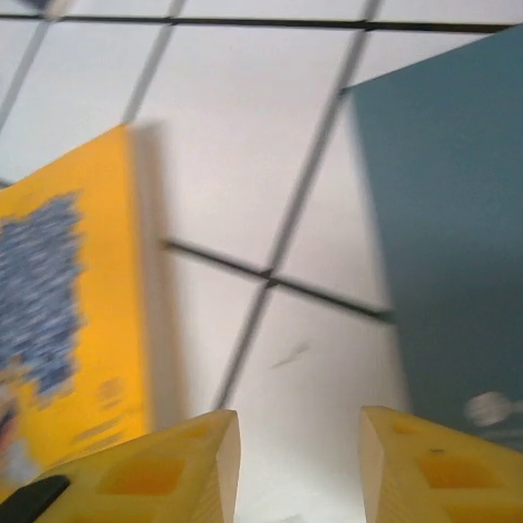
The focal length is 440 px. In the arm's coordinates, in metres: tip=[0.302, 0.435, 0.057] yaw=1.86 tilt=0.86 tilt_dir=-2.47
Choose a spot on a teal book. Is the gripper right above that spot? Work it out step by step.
Teal book: pixel (502, 144)
Going straight down, the gripper lands at: (354, 425)
Offset right in the image ~ 0.050 m
Offset up in the image ~ 0.071 m
Image right, in the arm's axes = (cos(yaw), sin(yaw)) = (cos(1.86), sin(1.86)) = (-0.285, 0.958)
Image up, in the arm's axes = (-sin(yaw), cos(yaw)) = (-0.958, -0.285)
Move = offset right * image right + offset up * image up = 0.050 * (-0.285, 0.958) + 0.071 * (-0.958, -0.285) = (-0.082, 0.028) m
Target = tip + move = (0.302, 0.435) + (-0.082, 0.028) = (0.220, 0.463) m
Length of the move = sqrt((-0.082)**2 + 0.028**2) = 0.087 m
Lined up (within 0.02 m)? 0.087 >= 0.02, so no
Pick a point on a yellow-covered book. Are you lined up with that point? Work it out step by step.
Yellow-covered book: pixel (42, 387)
Going straight down, the gripper lands at: (354, 425)
Offset right in the image ~ -0.116 m
Offset up in the image ~ 0.015 m
Image right, in the arm's axes = (cos(yaw), sin(yaw)) = (cos(1.86), sin(1.86)) = (-0.285, 0.958)
Image up, in the arm's axes = (-sin(yaw), cos(yaw)) = (-0.958, -0.285)
Move = offset right * image right + offset up * image up = -0.116 * (-0.285, 0.958) + 0.015 * (-0.958, -0.285) = (0.019, -0.115) m
Target = tip + move = (0.302, 0.435) + (0.019, -0.115) = (0.321, 0.320) m
Length of the move = sqrt(0.019**2 + (-0.115)**2) = 0.117 m
Lined up (within 0.02 m)? 0.117 >= 0.02, so no
